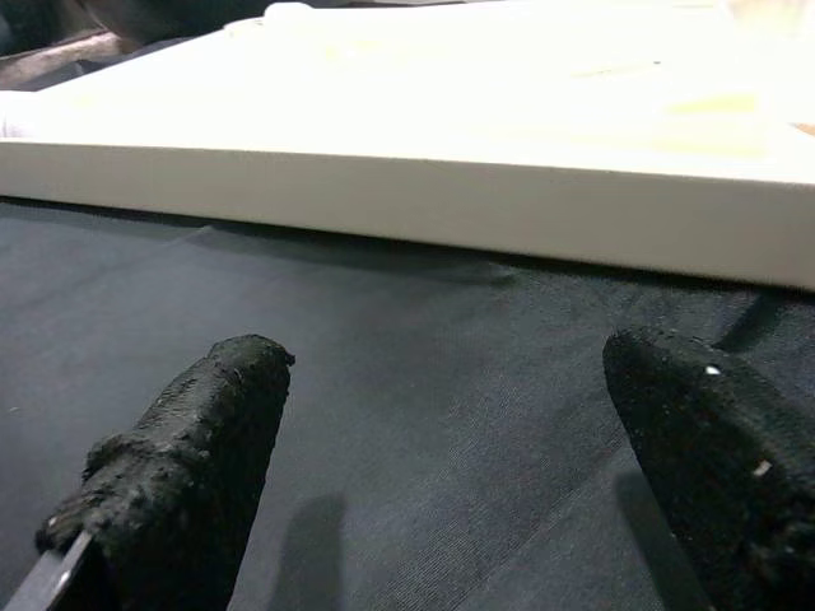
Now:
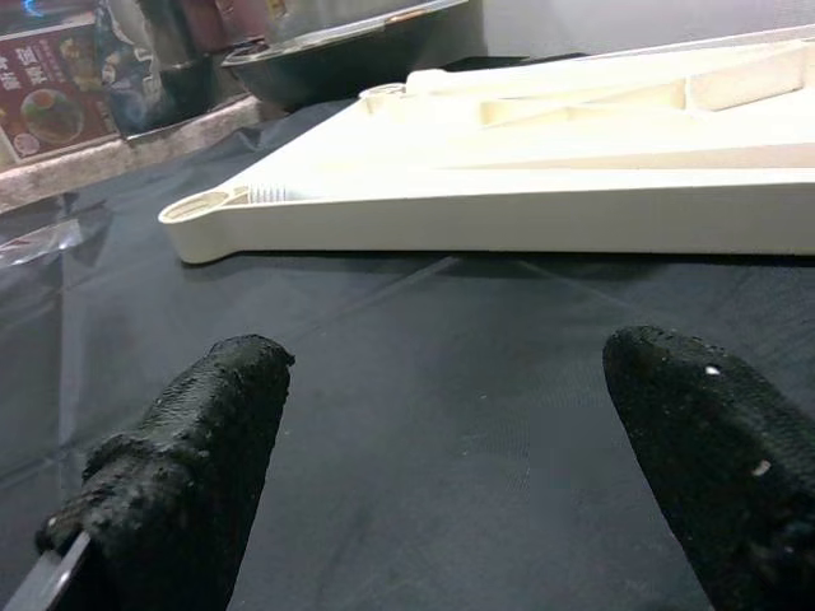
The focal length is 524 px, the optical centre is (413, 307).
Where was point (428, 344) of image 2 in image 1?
[206, 291]
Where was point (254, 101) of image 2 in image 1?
[112, 37]
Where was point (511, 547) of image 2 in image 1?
hidden
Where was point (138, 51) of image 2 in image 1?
out of view
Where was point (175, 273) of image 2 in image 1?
out of view
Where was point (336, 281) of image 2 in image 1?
[128, 225]
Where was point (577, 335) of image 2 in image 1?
[365, 277]
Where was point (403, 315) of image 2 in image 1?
[189, 260]
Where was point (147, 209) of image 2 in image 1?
out of view
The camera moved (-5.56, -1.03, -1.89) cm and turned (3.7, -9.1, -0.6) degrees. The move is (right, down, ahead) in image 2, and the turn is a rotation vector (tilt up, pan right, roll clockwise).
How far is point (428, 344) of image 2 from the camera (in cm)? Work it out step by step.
Same point in image 1: (206, 291)
Lens distortion: small
Corrected for the turn = (206, 291) rotated by (-3.7, 9.1, 0.6) degrees = (297, 323)
Disparity in x = 297 - 428 = -131 px
Pixels from centre = 297 - 413 = -116 px
Depth = (focal length * move right - pixels from centre * move ahead) / disparity = (524 * (-5.56) - (-116) * (-1.89)) / (-131) = (-2913.44 - 219.24) / (-131) = -3132.68 / (-131) = 23.9 cm
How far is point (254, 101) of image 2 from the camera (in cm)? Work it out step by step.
Same point in image 1: (112, 37)
Lens distortion: small
Corrected for the turn = (112, 37) rotated by (-3.7, 9.1, 0.6) degrees = (223, 93)
Disparity in x = 223 - 254 = -31 px
Pixels from centre = 223 - 413 = -190 px
Depth = (focal length * move right - pixels from centre * move ahead) / disparity = (524 * (-5.56) - (-190) * (-1.89)) / (-31) = (-2913.44 - 359.1) / (-31) = -3272.54 / (-31) = 105.6 cm
